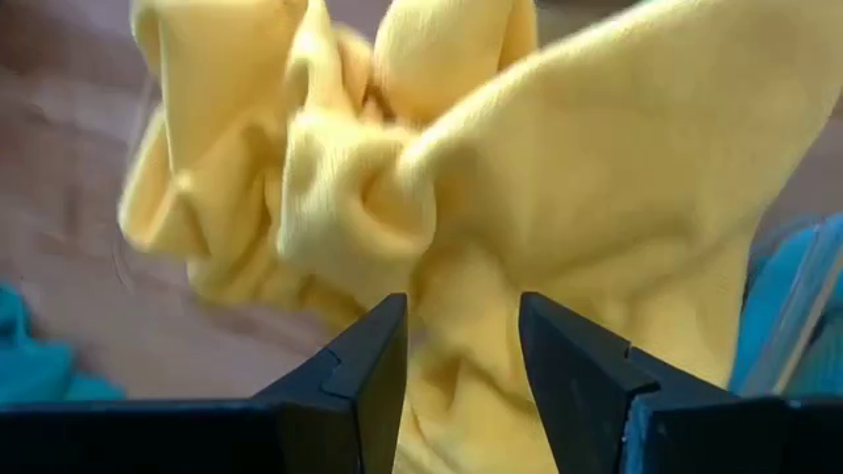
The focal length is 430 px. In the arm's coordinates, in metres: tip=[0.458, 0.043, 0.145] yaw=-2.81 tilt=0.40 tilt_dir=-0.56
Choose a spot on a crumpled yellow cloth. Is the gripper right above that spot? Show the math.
Crumpled yellow cloth: at (501, 210)
Where the gripper would land: (490, 286)
Offset right in the image ≈ 0.004 m
Offset up in the image ≈ 0.026 m
Image right, in the arm's axes = (cos(yaw), sin(yaw)) = (cos(-2.81), sin(-2.81)) = (-0.946, -0.326)
Image up, in the arm's axes = (-sin(yaw), cos(yaw)) = (0.326, -0.946)
Move = offset right × image right + offset up × image up = 0.004 × (-0.946, -0.326) + 0.026 × (0.326, -0.946) = (0.005, -0.026) m
New position = tip + move = (0.458, 0.043) + (0.005, -0.026) = (0.463, 0.017) m
Length of the move = √(0.005² + (-0.026)²) = 0.026 m
Lined up (within 0.02 m)? 0.026 ≥ 0.02, so no
